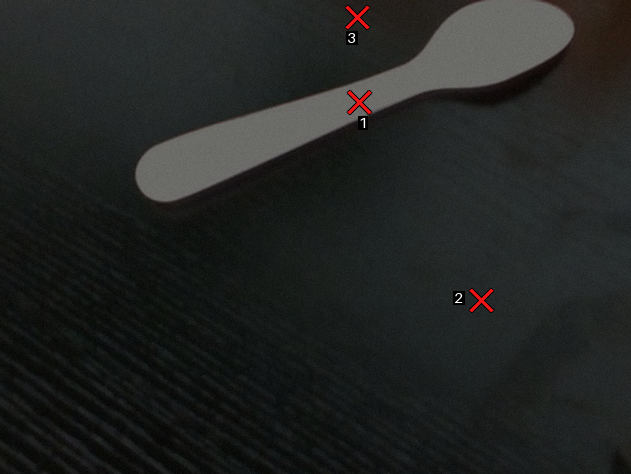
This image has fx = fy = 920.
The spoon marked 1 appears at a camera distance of 0.323 m.
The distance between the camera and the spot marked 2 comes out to 0.284 m.
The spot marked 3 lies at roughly 0.342 m from the camera.
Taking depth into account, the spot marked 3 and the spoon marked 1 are 0.038 m apart.
